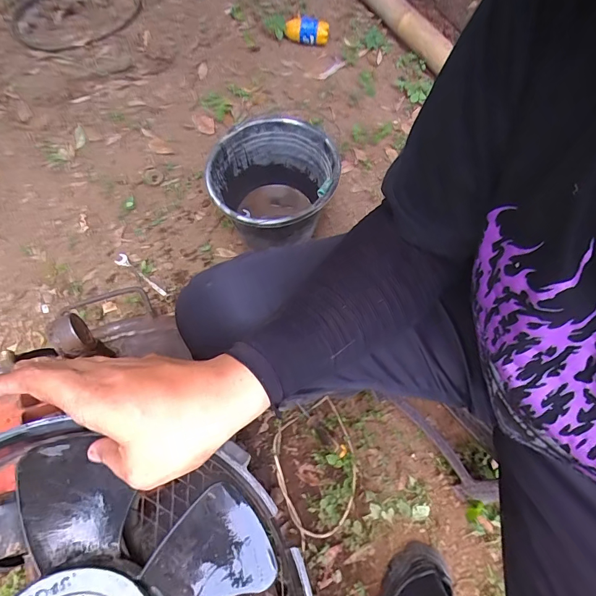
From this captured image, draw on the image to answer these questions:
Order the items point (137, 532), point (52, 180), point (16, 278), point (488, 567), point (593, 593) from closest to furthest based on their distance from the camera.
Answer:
point (137, 532), point (593, 593), point (488, 567), point (16, 278), point (52, 180)

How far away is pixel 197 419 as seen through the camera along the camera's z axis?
0.260 metres

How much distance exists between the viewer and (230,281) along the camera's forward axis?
415 mm

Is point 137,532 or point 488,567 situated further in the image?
point 488,567

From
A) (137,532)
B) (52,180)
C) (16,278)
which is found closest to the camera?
(137,532)

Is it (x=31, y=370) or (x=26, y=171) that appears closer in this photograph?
(x=31, y=370)

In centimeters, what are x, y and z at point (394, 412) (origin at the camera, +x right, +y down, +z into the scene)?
(19.9, 23.7, 82.1)

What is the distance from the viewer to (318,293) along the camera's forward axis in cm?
32.7

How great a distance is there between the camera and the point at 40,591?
24.7 centimetres

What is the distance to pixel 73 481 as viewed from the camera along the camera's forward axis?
286mm

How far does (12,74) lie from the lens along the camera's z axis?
1.081 m

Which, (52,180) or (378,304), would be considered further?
(52,180)

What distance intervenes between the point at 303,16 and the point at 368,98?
0.247 meters

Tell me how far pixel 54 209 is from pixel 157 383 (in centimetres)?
92.6

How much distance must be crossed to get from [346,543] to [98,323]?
691 mm

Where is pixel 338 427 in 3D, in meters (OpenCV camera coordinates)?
(0.083, 0.265, 0.814)

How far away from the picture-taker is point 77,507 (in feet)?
0.922

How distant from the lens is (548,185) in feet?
0.757

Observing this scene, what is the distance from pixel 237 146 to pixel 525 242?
0.693 m

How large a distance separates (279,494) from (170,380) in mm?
595

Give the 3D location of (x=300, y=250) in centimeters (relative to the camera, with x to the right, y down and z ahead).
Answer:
(0.3, -5.4, 44.4)

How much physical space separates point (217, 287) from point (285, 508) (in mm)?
550

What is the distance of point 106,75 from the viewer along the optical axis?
3.465ft
